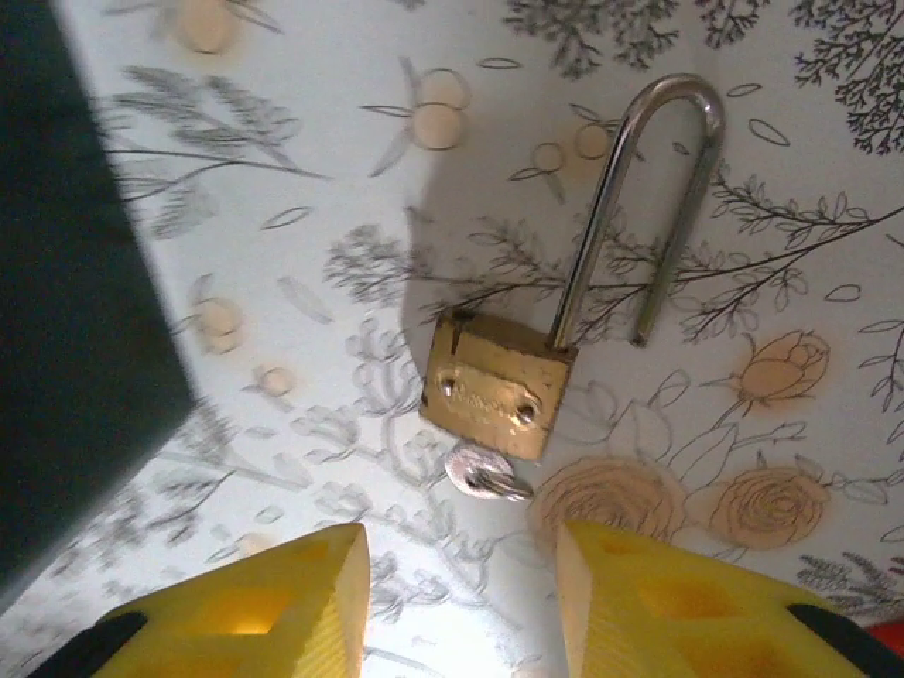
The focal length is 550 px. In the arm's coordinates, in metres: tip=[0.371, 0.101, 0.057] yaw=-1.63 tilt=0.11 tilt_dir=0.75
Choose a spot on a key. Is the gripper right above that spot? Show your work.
Key: at (488, 478)
Spot straight below the gripper: (471, 452)
Error right in the picture ≈ 0.003 m
Error up in the picture ≈ -0.016 m
Picture right, in the arm's axes = (cos(yaw), sin(yaw)) = (cos(-1.63), sin(-1.63)) = (-0.059, -0.998)
Picture up, in the arm's axes = (-sin(yaw), cos(yaw)) = (0.998, -0.059)
Move = error right × picture right + error up × picture up = 0.003 × (-0.059, -0.998) + (-0.016) × (0.998, -0.059) = (-0.016, -0.002) m
Target = tip + move = (0.371, 0.101) + (-0.016, -0.002) = (0.355, 0.099) m
Distance to move = √((-0.016)² + (-0.002)²) = 0.016 m
Lined up (within 0.02 m)? 0.016 < 0.02, so yes
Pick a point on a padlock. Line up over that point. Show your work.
Padlock: at (497, 403)
Spot straight below the gripper: (471, 452)
Error right in the picture ≈ 0.005 m
Error up in the picture ≈ 0.012 m
Picture right, in the arm's axes = (cos(yaw), sin(yaw)) = (cos(-1.63), sin(-1.63)) = (-0.059, -0.998)
Picture up, in the arm's axes = (-sin(yaw), cos(yaw)) = (0.998, -0.059)
Move = error right × picture right + error up × picture up = 0.005 × (-0.059, -0.998) + 0.012 × (0.998, -0.059) = (0.012, -0.006) m
Target = tip + move = (0.371, 0.101) + (0.012, -0.006) = (0.383, 0.095) m
Distance to move = √(0.012² + (-0.006)²) = 0.013 m
Lined up before the move (within 0.02 m)? 0.013 < 0.02, so yes
